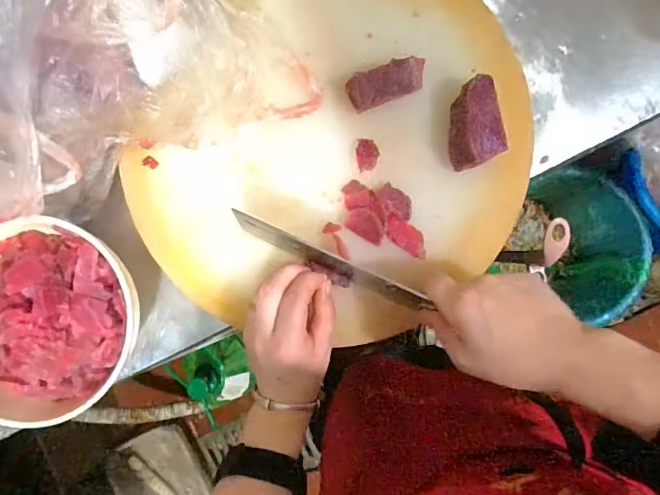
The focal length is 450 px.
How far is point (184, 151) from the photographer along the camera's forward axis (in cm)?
40.2

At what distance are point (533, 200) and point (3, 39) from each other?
40.83 inches

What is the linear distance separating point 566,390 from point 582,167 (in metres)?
0.797

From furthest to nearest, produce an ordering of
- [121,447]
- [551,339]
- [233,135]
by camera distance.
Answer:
[121,447] → [233,135] → [551,339]

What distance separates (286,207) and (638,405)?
28.8 cm

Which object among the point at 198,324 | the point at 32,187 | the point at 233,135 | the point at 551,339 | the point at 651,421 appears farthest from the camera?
the point at 198,324

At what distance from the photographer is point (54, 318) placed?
0.348 m

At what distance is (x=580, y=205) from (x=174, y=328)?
88.1 cm

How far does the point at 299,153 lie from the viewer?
406 millimetres

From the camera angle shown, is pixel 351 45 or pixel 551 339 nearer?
pixel 551 339

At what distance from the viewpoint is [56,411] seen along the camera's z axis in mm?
385

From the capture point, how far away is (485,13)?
0.383 meters

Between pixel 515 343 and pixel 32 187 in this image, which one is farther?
pixel 32 187

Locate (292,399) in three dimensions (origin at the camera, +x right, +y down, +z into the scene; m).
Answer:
(-0.031, 0.124, 0.369)

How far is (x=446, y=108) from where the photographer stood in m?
0.391

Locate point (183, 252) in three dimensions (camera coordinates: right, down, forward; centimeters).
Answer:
(-13.1, 0.4, 40.5)

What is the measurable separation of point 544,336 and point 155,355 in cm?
34.3

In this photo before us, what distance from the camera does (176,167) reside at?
405 millimetres

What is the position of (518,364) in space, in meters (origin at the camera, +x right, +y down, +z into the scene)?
(0.119, 0.074, 0.287)

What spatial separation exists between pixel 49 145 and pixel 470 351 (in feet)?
1.088

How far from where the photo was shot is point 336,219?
15.92 inches

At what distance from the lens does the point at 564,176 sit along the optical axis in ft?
3.202

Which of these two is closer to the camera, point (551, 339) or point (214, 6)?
point (551, 339)
